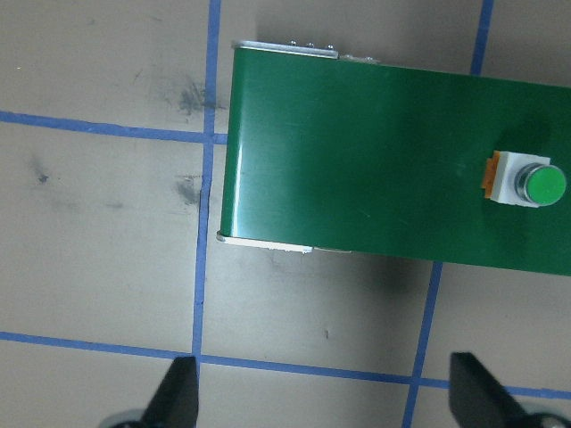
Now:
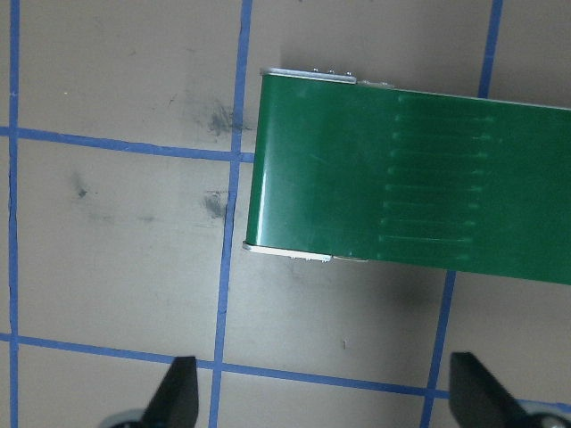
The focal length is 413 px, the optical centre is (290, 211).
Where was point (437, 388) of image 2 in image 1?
[422, 376]
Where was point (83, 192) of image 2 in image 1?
[44, 177]
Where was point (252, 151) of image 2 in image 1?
[225, 132]
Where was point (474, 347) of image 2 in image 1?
[461, 335]
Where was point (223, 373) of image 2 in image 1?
[202, 364]
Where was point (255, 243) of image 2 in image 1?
[231, 235]
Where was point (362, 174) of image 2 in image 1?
[345, 159]
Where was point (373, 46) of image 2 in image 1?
[358, 16]
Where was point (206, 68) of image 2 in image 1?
[174, 39]
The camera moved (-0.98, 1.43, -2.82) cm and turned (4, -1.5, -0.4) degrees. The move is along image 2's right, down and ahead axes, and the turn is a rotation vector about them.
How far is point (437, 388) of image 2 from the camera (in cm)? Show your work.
Same point in image 1: (422, 376)
Lens distortion: small
Without the rotation = (422, 376) rotated by (-4, 1.5, 0.4) degrees = (437, 413)
Parallax in y = 413 - 388 = 25 px
Pixels from centre = 413 - 211 = 202 px
Depth = (focal length × move down - pixels from centre × move ahead) / parallax = (413 × 1.43 - 202 × (-2.82)) / 25 = (590.59 - (-569.64)) / 25 = 1160.23 / 25 = 46.4 cm
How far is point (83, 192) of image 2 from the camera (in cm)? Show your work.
Same point in image 1: (44, 177)
Lens distortion: small
Without the rotation = (44, 177) rotated by (-4, 1.5, 0.4) degrees = (59, 205)
Parallax in x = 59 - 83 = -24 px
Pixels from centre = 59 - 290 = -231 px
Depth = (focal length × move right - pixels from centre × move ahead) / parallax = (413 × (-0.98) - (-231) × (-2.82)) / (-24) = (-404.74 - 651.42) / (-24) = -1056.16 / (-24) = 44.0 cm
